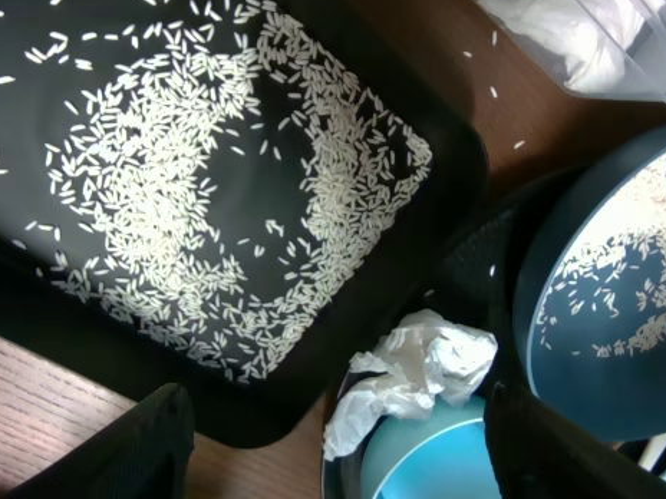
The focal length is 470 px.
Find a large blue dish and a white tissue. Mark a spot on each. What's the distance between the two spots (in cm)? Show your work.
Large blue dish: at (632, 397), depth ~ 30.0 cm
White tissue: at (434, 354), depth ~ 24.1 cm
Difference in the image plane ~ 14.7 cm
Depth difference = 30.0 - 24.1 = 5.9 cm
Straight-line distance = sqrt(difference in the image plane**2 + depth difference**2) = sqrt(14.7**2 + 5.9**2) = 15.8 cm
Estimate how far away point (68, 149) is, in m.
0.20
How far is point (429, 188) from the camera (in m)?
0.25
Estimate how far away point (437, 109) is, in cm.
22.4
